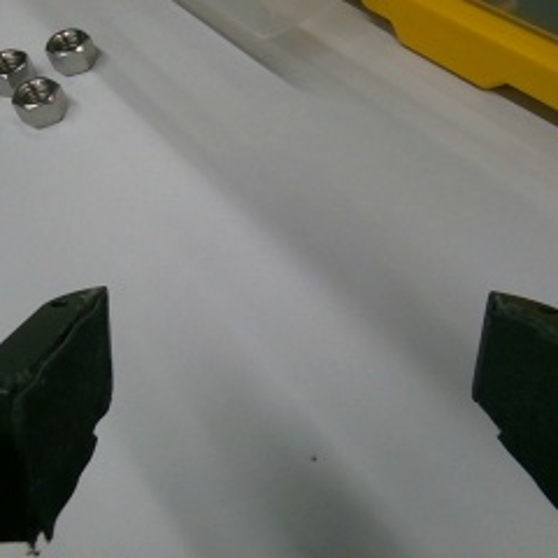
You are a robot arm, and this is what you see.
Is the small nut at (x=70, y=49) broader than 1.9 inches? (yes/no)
no
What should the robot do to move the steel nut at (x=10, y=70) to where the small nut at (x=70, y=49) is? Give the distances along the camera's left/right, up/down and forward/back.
1.1 inches to the right, 0.5 inches up, 0.1 inches forward
